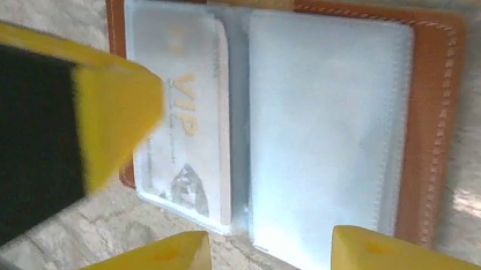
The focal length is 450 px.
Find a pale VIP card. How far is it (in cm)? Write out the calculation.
Location: (174, 38)
Endpoints: (175, 4), (180, 211)
Span in the image = √((180 − 175)² + (211 − 4)²) = 207 px
Real span ≈ 9.3 cm
Distance = focal length × real span / span in the image = 450 × 9.3 / 207 = 20.2 cm
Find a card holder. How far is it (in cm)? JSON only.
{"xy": [317, 115], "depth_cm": 15.3}
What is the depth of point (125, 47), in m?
0.207
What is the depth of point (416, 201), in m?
0.141
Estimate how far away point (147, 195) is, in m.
0.217
